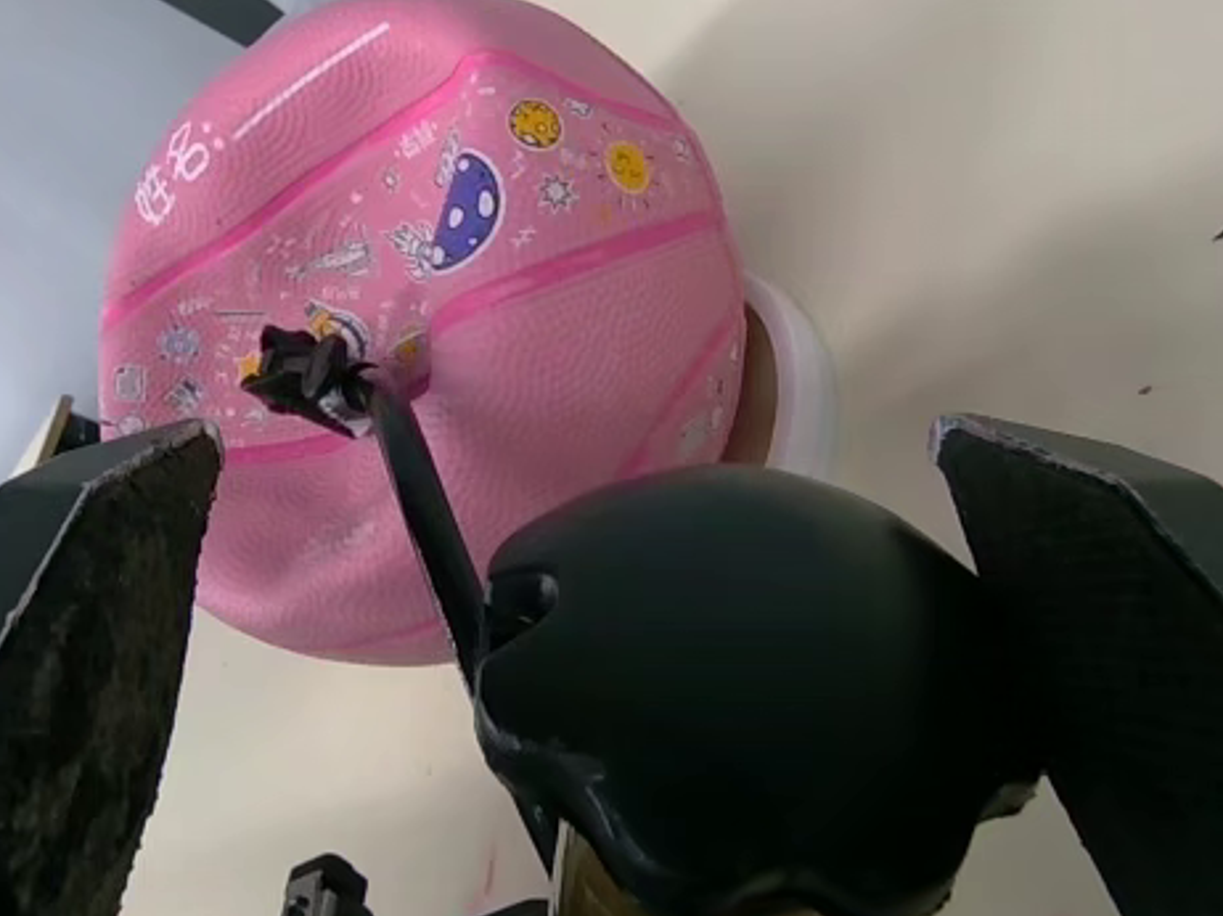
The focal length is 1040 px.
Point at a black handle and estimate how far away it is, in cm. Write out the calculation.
Pixel: (724, 687)
Edge pixels: (474, 688), (995, 705)
Size in the image = √((995 − 474)² + (705 − 688)²) = 521 px
Physical size ≈ 3.8 cm
Depth = focal length × physical size ÷ size in the image = 1040 × 3.8 ÷ 521 = 7.6 cm
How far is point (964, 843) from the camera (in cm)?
6.8
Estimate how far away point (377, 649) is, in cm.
22.5
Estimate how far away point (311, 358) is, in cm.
19.1
